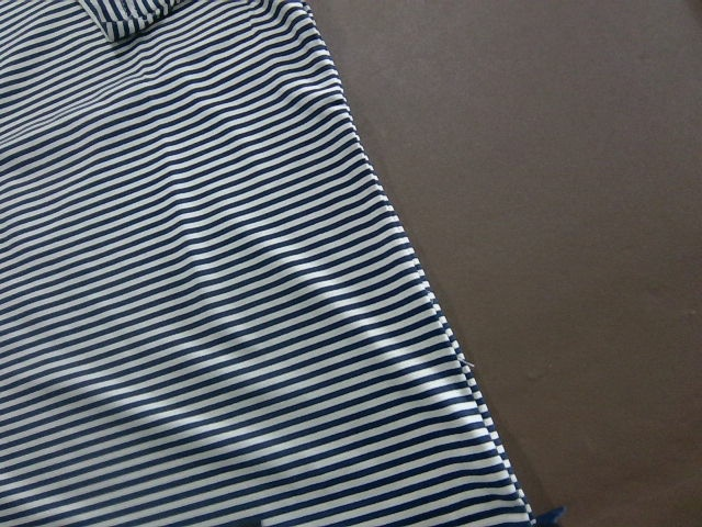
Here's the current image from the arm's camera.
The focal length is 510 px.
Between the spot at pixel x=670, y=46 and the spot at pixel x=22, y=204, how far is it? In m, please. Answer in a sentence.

Taking depth into account, the spot at pixel x=22, y=204 and the spot at pixel x=670, y=46 are 0.374 meters apart.

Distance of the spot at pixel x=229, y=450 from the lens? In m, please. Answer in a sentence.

The spot at pixel x=229, y=450 has a depth from the camera of 0.251 meters.

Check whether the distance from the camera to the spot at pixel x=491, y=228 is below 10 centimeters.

no

